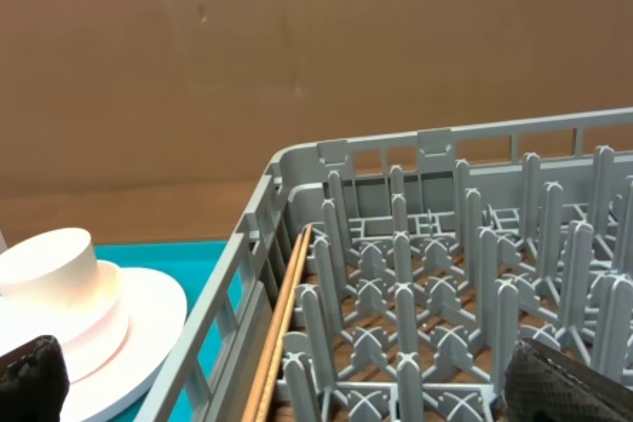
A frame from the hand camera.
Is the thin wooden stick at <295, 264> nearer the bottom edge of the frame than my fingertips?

No.

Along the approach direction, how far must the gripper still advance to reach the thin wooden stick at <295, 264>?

27.4 cm.

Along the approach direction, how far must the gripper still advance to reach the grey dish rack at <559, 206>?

22.4 cm.

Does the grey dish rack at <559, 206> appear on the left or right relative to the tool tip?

Right.

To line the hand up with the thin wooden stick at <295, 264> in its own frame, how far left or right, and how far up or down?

Right 0.8 cm; down 15.7 cm.

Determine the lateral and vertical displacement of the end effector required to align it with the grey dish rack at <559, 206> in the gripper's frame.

Right 19.5 cm; down 7.4 cm.

